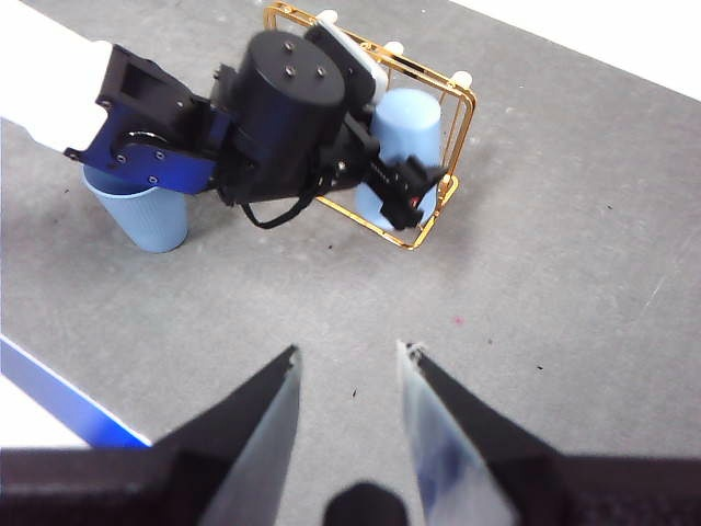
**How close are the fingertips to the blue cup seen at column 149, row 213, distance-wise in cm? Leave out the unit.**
37.8

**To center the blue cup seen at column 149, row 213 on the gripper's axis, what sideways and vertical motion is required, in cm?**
left 19.0, then down 5.0

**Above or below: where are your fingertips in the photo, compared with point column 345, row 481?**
above

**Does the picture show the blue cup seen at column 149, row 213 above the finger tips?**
yes

